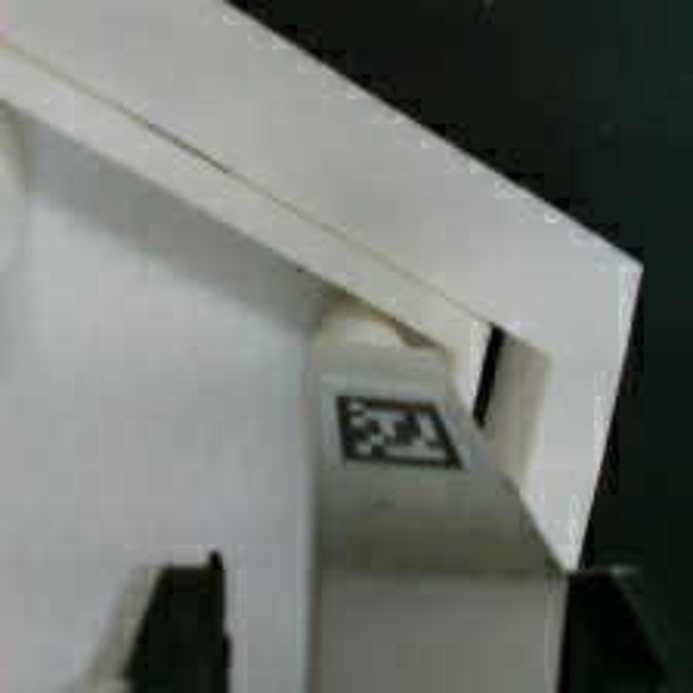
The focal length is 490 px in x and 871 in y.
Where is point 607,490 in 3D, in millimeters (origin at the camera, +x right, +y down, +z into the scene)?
(86, 28, 164)

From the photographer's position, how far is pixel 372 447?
0.273 ft

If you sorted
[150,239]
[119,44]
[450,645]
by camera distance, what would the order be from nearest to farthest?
[450,645] < [119,44] < [150,239]

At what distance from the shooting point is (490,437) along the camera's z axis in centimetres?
15.0

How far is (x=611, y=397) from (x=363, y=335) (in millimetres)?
66

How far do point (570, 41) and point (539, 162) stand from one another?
0.02 metres

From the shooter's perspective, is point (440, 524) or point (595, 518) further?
point (595, 518)

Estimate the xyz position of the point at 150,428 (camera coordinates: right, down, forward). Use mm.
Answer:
(-61, 15, 148)

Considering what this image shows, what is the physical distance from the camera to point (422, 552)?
64 millimetres

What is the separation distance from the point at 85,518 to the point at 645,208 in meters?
0.18

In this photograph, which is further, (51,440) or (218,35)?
(51,440)

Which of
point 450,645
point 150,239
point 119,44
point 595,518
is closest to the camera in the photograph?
point 450,645

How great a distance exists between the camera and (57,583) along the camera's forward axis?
0.495ft

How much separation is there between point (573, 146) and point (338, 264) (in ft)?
0.27

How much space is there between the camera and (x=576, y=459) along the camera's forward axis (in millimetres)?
130

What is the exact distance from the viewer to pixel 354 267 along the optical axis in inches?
4.75

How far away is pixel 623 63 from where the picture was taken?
0.15 metres

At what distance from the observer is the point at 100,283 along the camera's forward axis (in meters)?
0.14

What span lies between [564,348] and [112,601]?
0.457 ft

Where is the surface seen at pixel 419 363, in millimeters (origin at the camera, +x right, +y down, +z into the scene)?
(16, 3, 114)

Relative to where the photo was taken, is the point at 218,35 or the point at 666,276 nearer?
the point at 218,35

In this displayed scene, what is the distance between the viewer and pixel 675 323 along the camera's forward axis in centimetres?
16.0

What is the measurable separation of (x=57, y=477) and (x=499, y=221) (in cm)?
13.4
